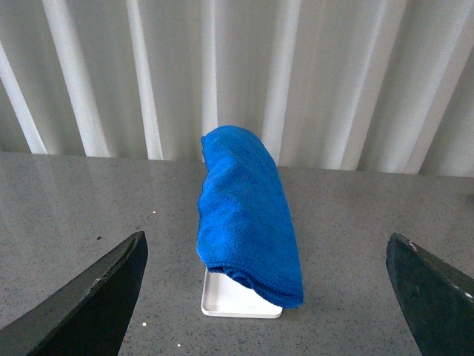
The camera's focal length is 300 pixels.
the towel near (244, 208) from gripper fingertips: 0.232 meters
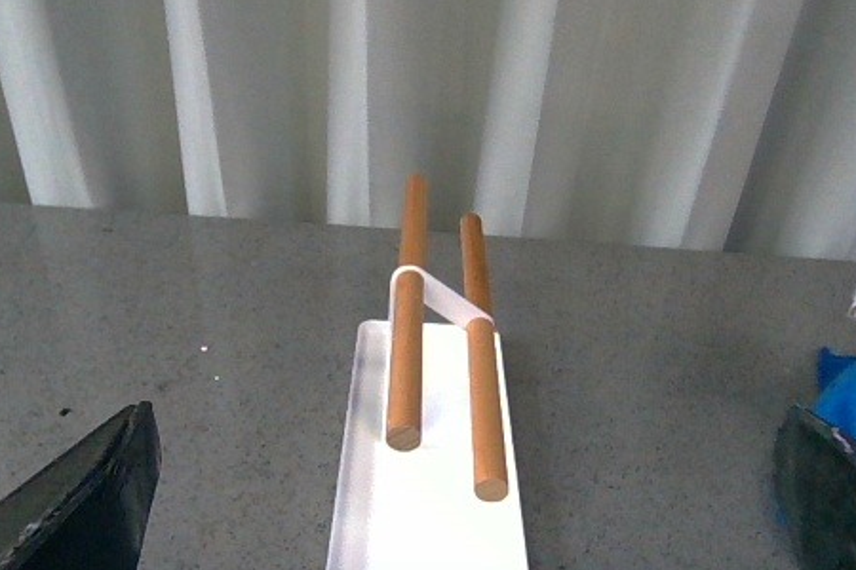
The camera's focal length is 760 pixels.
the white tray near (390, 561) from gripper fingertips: 0.337 meters
